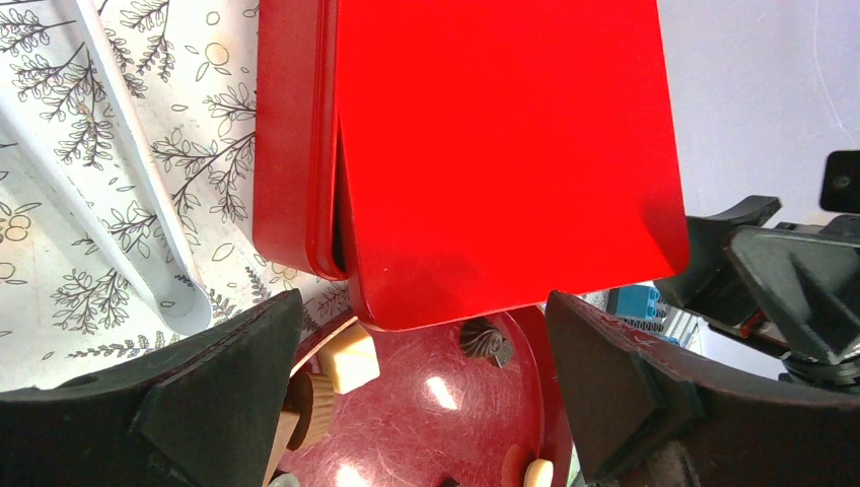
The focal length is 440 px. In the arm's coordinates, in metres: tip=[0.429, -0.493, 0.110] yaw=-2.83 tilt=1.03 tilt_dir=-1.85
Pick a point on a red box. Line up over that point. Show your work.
Red box: at (288, 122)
Spot straight below the gripper: (409, 299)
Offset right in the image ≈ -0.024 m
Offset up in the image ≈ 0.065 m
Image right, in the arm's axes = (cos(yaw), sin(yaw)) = (cos(-2.83), sin(-2.83)) = (-0.952, -0.307)
Image up, in the arm's axes = (-sin(yaw), cos(yaw)) = (0.307, -0.952)
Move = offset right × image right + offset up × image up = -0.024 × (-0.952, -0.307) + 0.065 × (0.307, -0.952) = (0.043, -0.055) m
New position = tip + move = (0.429, -0.493) + (0.043, -0.055) = (0.472, -0.548) m
Length of the move = √(0.043² + (-0.055)²) = 0.070 m
Lined up already (within 0.02 m)? 0.070 ≥ 0.02, so no
